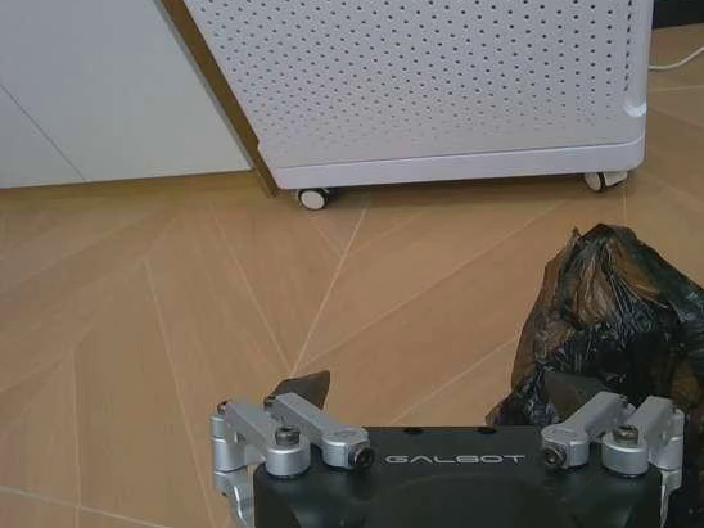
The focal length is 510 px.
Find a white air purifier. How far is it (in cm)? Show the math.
Location: (378, 67)
Edges: (228, 79), (646, 79)
Size in pixels = 646 - 228 = 418 px
True size: about 54.6 cm
Distance = focal length * true size / size in pixels = 510 * 54.6 / 418 = 66.6 cm
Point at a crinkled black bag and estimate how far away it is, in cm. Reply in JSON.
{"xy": [618, 317], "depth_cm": 26.8}
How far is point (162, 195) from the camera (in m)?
1.040
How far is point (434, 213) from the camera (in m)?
0.790
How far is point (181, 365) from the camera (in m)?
0.711
